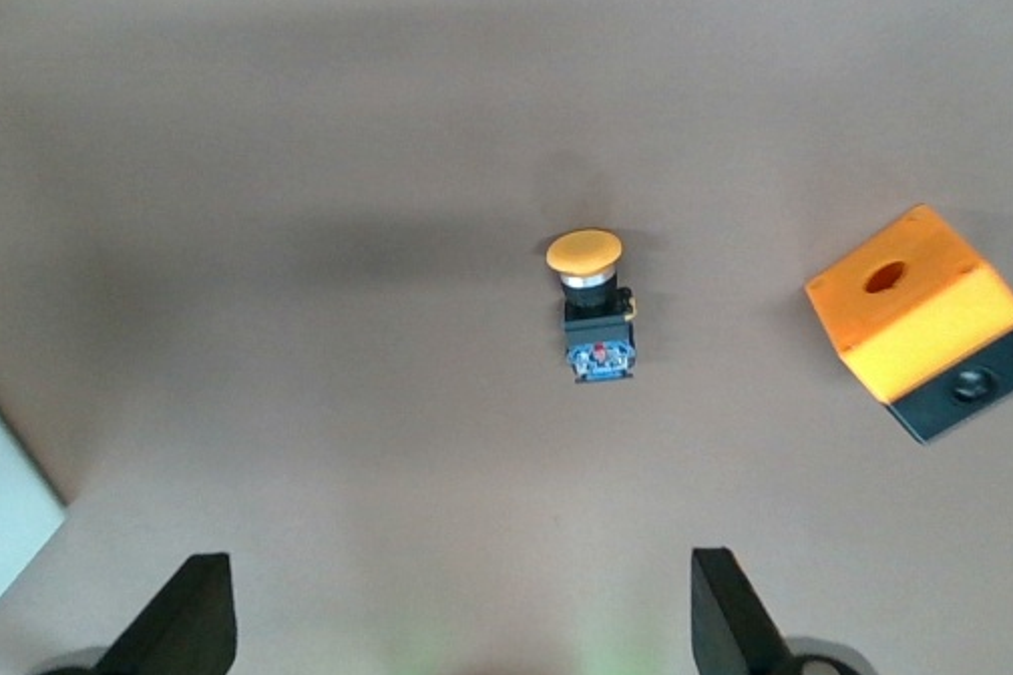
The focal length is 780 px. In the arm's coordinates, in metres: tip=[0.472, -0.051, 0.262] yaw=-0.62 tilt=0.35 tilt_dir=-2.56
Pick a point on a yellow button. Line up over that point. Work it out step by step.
Yellow button: at (581, 252)
Spot straight below the gripper: (552, 182)
Error right in the image ≈ 0.016 m
Error up in the image ≈ -0.030 m
Image right, in the arm's axes = (cos(yaw), sin(yaw)) = (cos(-0.62), sin(-0.62)) = (0.814, -0.581)
Image up, in the arm's axes = (-sin(yaw), cos(yaw)) = (0.581, 0.814)
Move = error right × image right + error up × image up = 0.016 × (0.814, -0.581) + (-0.030) × (0.581, 0.814) = (-0.004, -0.034) m
New position = tip + move = (0.472, -0.051) + (-0.004, -0.034) = (0.468, -0.085) m
Length of the move = √((-0.004)² + (-0.034)²) = 0.034 m
Lined up before the move (within 0.02 m)? 0.034 ≥ 0.02, so no
